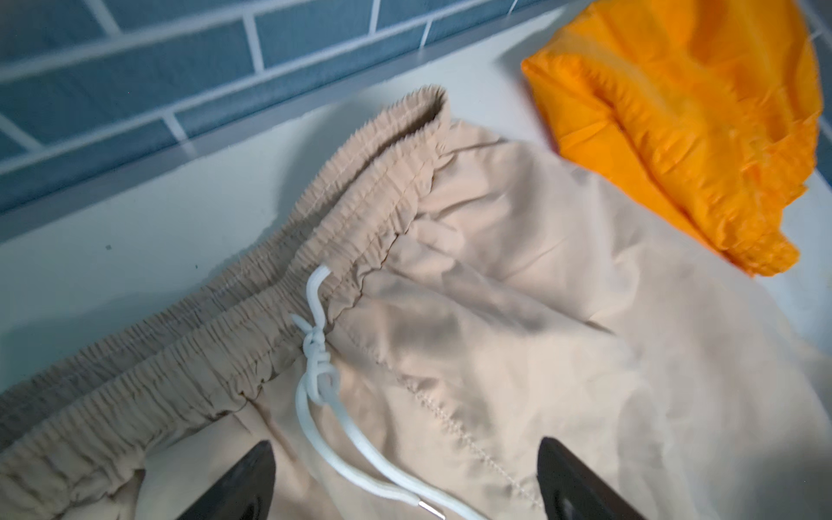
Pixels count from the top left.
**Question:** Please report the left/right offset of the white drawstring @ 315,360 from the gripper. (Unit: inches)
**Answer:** left by 1.9 inches

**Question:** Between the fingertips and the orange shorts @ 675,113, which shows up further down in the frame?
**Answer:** the fingertips

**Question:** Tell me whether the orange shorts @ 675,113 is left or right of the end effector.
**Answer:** right

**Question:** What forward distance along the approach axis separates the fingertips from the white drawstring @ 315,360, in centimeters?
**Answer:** about 6.3 centimeters

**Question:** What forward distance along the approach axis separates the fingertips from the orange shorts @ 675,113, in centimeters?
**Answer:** about 20.8 centimeters

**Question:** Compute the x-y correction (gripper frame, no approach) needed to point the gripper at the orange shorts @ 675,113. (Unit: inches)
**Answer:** right by 8.8 inches, up by 3.8 inches

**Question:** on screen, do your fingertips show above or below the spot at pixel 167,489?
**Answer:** above

